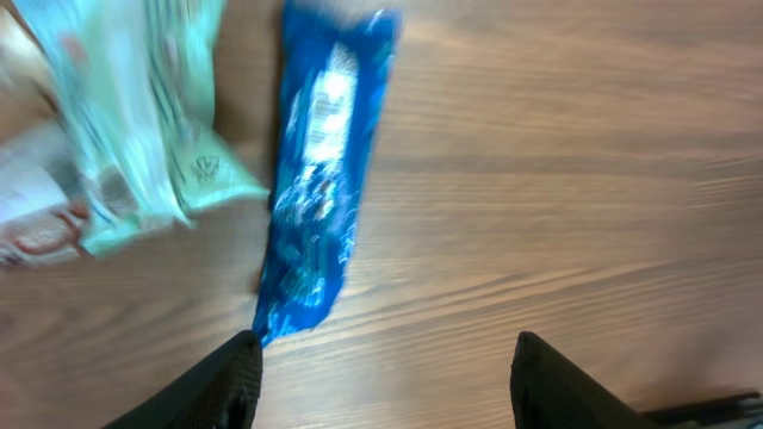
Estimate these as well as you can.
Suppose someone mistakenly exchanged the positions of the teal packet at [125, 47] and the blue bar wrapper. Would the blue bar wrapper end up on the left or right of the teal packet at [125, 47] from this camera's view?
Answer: Left.
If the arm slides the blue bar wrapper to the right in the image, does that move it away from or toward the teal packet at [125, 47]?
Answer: Away from.
